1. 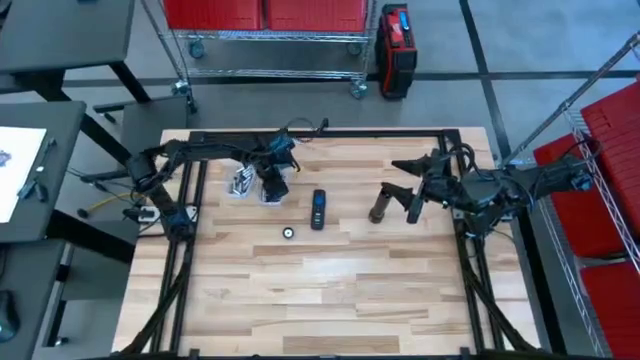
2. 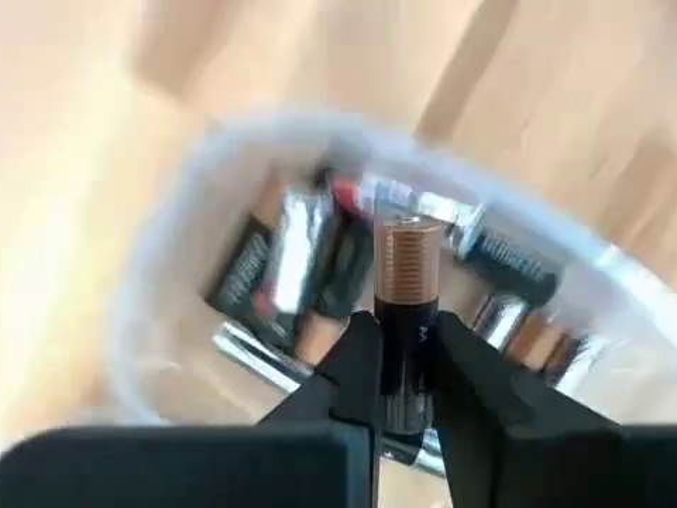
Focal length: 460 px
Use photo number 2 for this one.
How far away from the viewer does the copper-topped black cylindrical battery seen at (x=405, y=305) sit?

94 mm

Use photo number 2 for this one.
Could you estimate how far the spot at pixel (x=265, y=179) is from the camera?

179 mm

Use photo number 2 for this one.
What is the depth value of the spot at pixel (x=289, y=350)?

169 mm

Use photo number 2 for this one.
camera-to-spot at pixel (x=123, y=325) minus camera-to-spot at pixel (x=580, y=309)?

33 mm

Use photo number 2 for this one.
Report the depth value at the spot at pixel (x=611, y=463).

38 mm

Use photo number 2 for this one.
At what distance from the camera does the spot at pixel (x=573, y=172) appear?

164 mm

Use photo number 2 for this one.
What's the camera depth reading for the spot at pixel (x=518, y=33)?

163 mm

